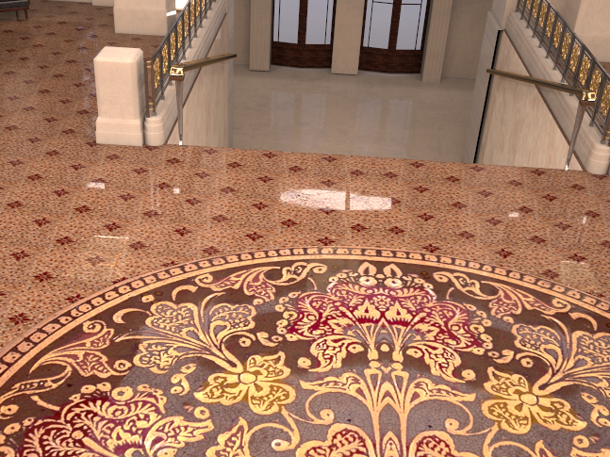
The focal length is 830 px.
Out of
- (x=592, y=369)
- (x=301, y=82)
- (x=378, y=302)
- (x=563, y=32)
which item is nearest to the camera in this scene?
(x=592, y=369)

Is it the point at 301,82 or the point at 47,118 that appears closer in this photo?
the point at 47,118

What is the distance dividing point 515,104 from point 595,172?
3.35 m

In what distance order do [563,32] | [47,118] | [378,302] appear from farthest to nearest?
1. [563,32]
2. [47,118]
3. [378,302]

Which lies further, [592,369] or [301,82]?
[301,82]

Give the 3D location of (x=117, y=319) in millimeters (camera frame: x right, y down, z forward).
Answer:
(-1255, 609, 5485)

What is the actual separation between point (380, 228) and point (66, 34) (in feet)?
20.6

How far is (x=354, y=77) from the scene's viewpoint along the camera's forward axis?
19.9 meters

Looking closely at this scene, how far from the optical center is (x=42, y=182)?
23.8 ft

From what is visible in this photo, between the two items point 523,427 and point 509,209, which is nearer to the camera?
point 523,427

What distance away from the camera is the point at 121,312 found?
5568 millimetres

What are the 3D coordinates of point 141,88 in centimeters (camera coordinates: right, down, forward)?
(-155, -132, 805)

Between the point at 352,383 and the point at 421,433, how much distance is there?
1.90 feet

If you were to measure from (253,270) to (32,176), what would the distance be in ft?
8.08

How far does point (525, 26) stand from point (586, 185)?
4456 millimetres

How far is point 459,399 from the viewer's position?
4953mm

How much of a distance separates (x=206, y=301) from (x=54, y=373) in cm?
123

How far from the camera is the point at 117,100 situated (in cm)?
789

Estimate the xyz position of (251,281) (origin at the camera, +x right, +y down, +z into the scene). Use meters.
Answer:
(-0.39, 0.38, 6.02)

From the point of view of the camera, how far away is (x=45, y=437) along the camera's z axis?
444 cm

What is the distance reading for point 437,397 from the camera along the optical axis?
4.96m

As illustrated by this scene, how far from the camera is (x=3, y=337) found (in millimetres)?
5218

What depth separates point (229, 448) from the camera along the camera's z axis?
4.45 meters
